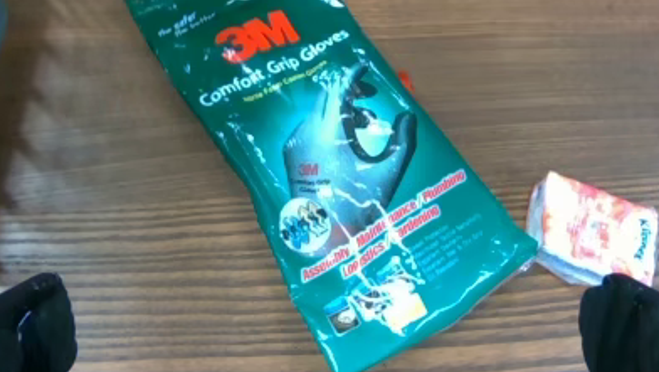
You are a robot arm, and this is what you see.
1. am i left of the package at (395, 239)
Yes
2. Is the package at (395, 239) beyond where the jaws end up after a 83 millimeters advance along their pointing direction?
Yes
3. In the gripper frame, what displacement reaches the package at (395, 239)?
Right 35 millimeters, then down 133 millimeters, then forward 178 millimeters
